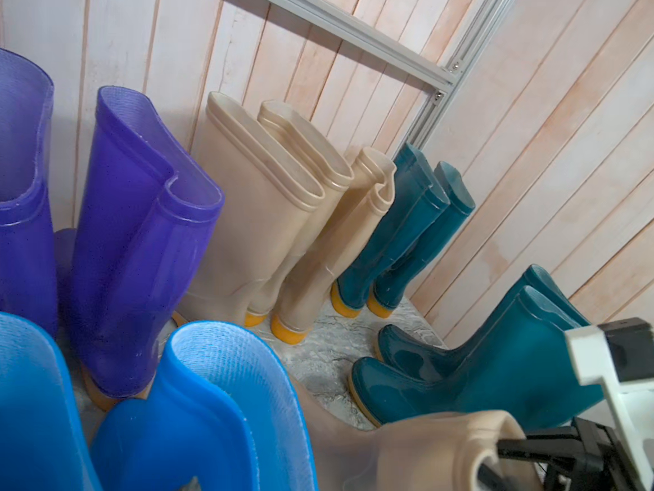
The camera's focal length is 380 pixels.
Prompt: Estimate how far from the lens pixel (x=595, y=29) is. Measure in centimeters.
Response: About 62.9 cm.

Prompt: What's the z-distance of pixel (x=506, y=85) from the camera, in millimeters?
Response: About 731 mm.

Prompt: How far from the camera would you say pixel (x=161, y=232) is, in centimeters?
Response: About 27.6 cm.

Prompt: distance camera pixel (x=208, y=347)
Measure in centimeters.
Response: About 18.4 cm.

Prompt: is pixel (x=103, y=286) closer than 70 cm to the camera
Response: Yes.

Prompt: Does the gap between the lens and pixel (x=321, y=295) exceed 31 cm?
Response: Yes.

